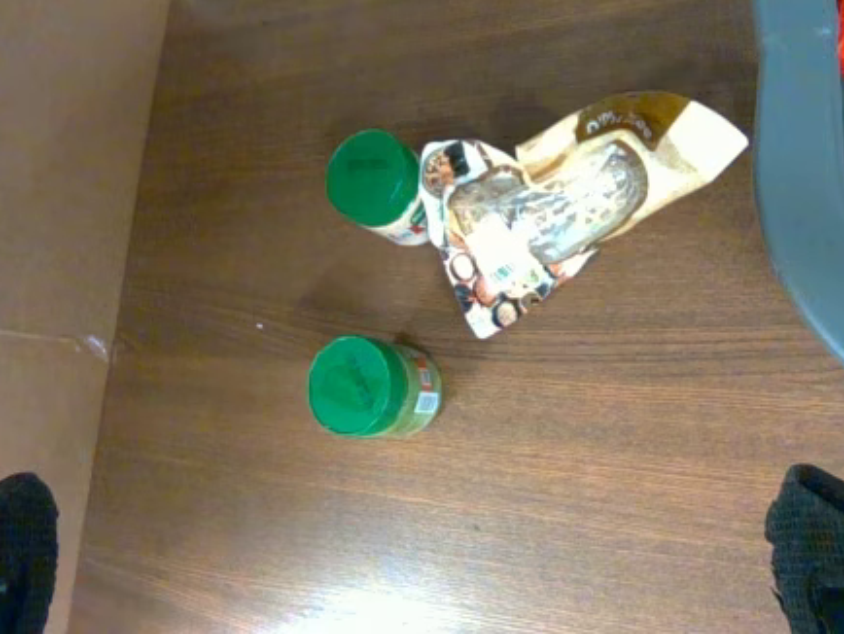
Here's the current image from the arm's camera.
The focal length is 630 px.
How wide does the green-lidded jar seen at [374, 380] measure (m)? No need to be exact. Reply in plain English.
Something like 0.06 meters.

What's your best estimate of how long the green-lidded jar seen at [374, 380] is (m)? No need to be exact. Reply in plain English.
I'd guess 0.09 meters.

From where this photo was taken, how far away is the green-lidded jar seen at [374, 380] (m)? No need to be exact. Reply in plain English.
Its depth is about 0.41 meters.

